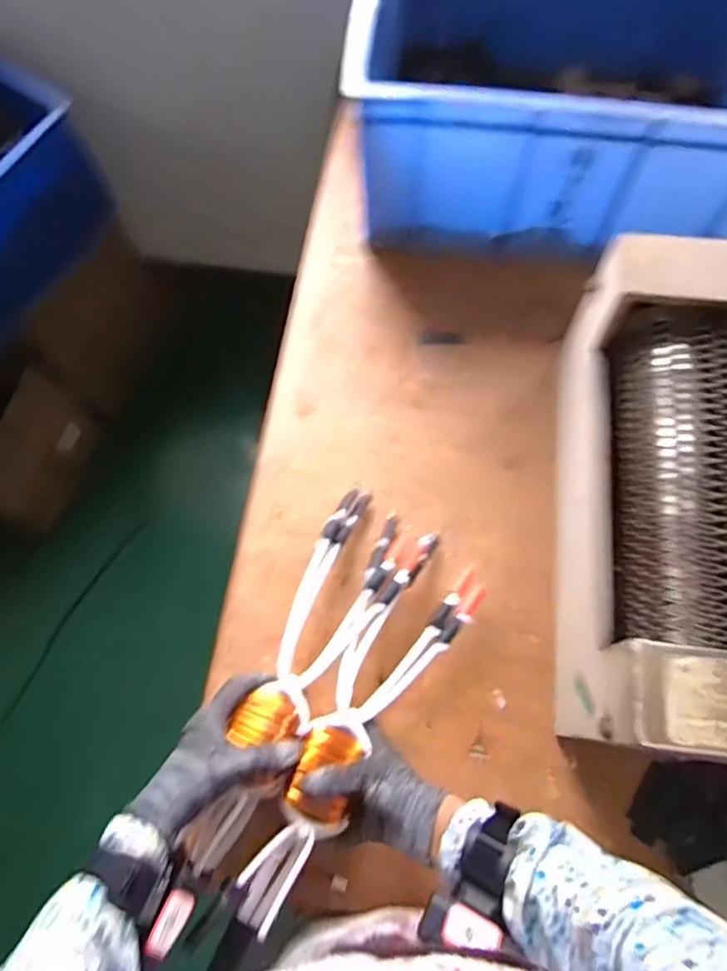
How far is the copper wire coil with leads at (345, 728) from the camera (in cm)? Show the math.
Endpoints: (429, 535), (260, 942)
Real size ≈ 42.3 cm
Apparent size = sqrt((429 - 260)^2 + (942 - 535)^2) = 441 px
Focal length ≈ 590 px
Distance = focal length * real size / apparent size = 590 * 42.3 / 441 = 56.6 cm
